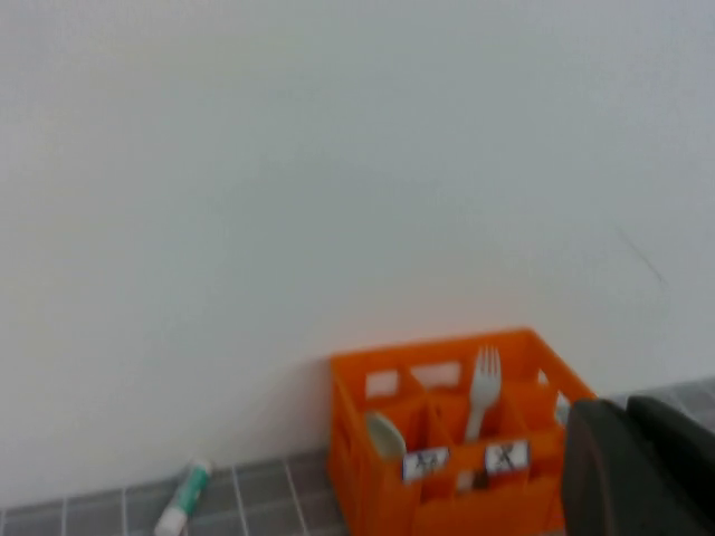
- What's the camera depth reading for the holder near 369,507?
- 52.2 centimetres
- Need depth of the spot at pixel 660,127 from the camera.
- 59.5 centimetres
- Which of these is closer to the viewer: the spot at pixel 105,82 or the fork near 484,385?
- the spot at pixel 105,82
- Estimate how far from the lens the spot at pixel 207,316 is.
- 56.2 centimetres
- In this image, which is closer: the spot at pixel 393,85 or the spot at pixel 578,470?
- the spot at pixel 578,470
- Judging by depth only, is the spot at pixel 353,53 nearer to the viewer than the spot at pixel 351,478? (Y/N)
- Y
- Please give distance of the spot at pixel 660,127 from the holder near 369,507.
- 40.8 centimetres
